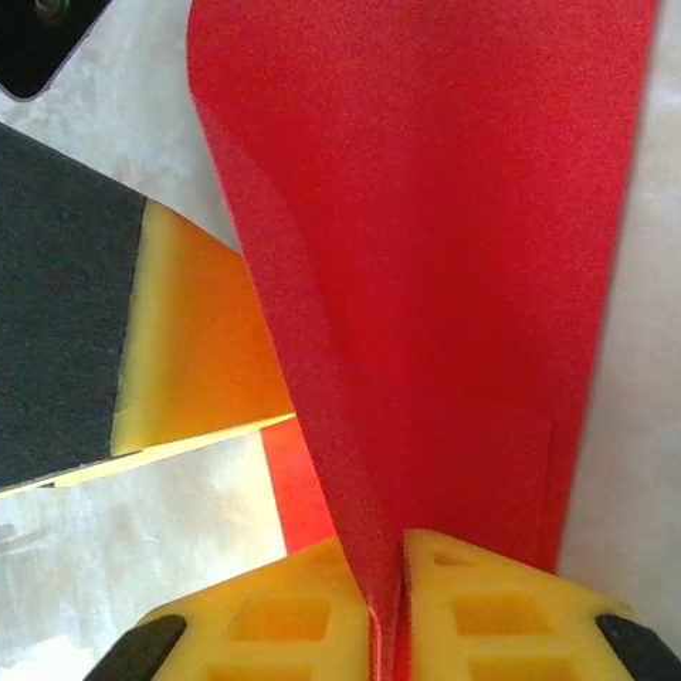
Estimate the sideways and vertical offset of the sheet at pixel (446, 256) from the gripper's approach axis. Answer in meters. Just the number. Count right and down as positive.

0.010, -0.043

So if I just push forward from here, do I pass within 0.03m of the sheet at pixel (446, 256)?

No

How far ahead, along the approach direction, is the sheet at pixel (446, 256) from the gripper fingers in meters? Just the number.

0.029

